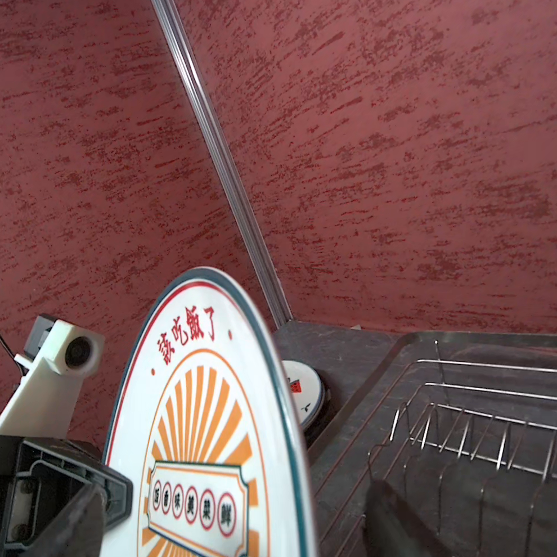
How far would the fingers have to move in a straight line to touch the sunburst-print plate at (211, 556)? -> 3.8 cm
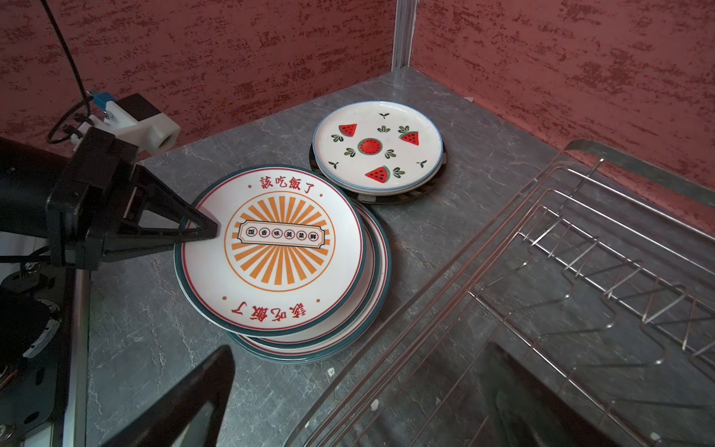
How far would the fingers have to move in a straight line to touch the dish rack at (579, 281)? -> 33.9 cm
